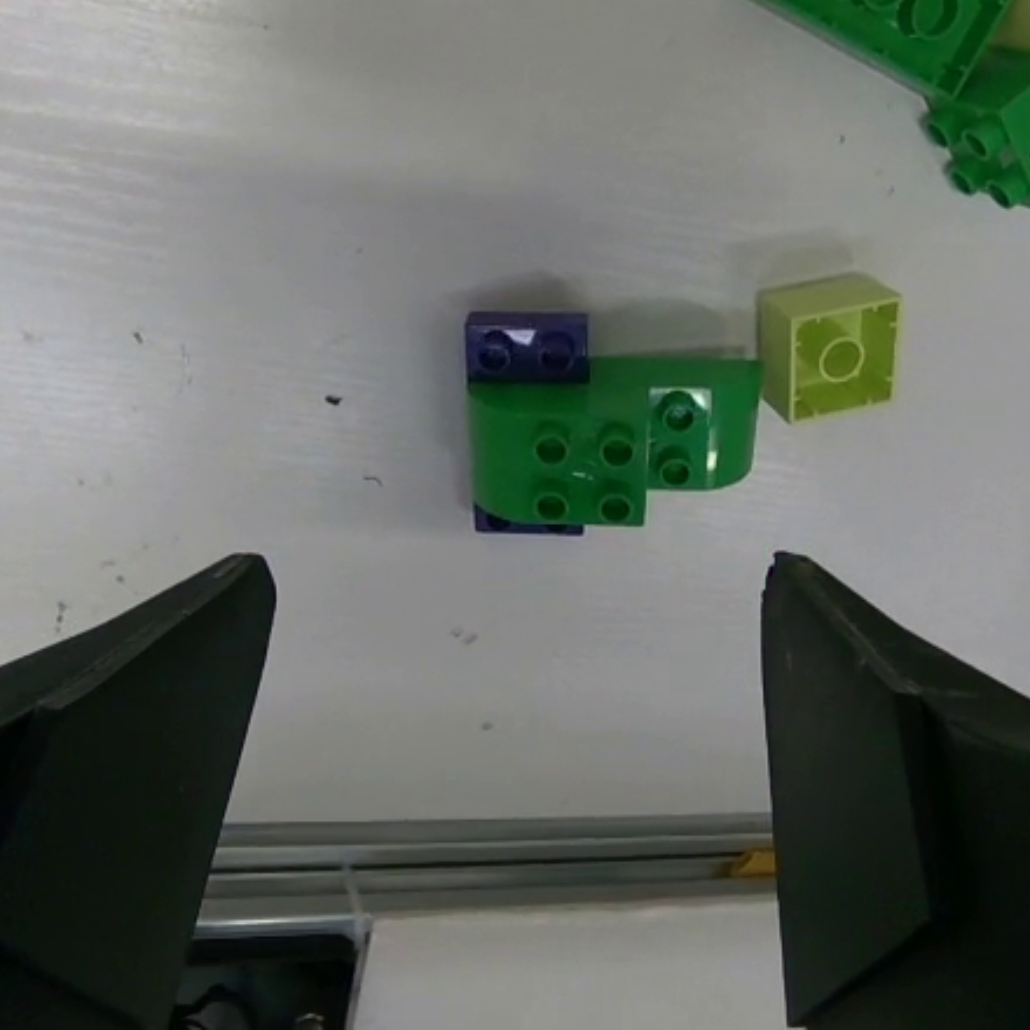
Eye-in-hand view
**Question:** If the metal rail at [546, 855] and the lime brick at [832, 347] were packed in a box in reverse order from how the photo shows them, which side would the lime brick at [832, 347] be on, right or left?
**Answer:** left

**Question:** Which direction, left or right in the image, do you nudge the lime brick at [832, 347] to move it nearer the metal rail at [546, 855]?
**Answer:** left

